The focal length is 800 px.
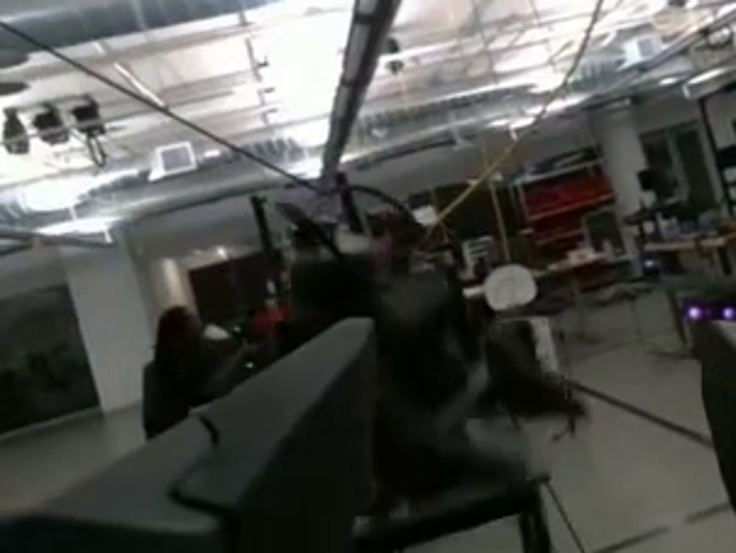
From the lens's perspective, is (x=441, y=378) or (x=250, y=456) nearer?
(x=250, y=456)

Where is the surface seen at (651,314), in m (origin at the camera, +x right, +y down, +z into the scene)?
(2.049, 0.277, 5.557)

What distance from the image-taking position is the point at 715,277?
5074 millimetres

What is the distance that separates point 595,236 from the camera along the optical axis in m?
5.559

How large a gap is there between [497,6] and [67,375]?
3.683 meters

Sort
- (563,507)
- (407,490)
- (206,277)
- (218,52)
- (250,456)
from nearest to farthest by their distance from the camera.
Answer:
1. (250,456)
2. (407,490)
3. (563,507)
4. (218,52)
5. (206,277)

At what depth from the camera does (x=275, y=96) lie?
513.7cm

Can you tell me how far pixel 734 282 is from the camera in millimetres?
4939

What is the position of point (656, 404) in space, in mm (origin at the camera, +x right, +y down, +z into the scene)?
(1705, 760, 4575)

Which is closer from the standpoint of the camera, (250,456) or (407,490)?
(250,456)

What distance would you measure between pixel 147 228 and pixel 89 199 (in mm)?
397

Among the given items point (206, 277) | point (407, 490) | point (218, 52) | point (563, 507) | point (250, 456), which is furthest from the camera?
point (206, 277)

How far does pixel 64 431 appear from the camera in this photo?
17.914 feet

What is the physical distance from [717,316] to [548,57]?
6.787 feet

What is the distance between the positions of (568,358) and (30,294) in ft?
12.127

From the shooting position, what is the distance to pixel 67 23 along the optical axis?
3.559 metres

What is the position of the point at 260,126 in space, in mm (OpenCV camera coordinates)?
(-681, -978, 5202)

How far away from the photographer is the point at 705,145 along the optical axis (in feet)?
17.434

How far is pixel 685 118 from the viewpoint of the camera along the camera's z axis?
5364 mm

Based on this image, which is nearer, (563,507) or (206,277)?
(563,507)

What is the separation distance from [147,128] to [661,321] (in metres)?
3.755

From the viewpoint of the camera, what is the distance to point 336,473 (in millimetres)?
89

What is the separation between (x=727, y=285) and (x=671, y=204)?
0.747m
